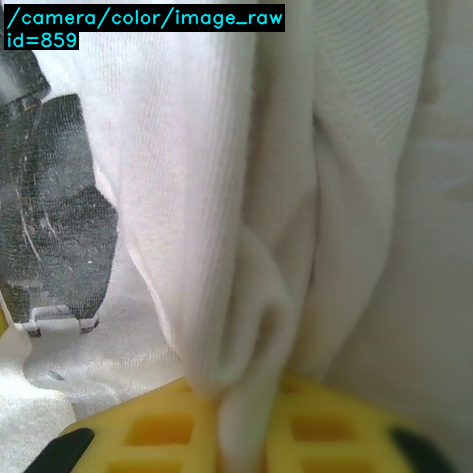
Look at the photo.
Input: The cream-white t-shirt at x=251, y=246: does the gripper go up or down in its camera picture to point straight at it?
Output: up
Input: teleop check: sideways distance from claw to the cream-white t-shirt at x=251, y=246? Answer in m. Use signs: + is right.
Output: +0.001
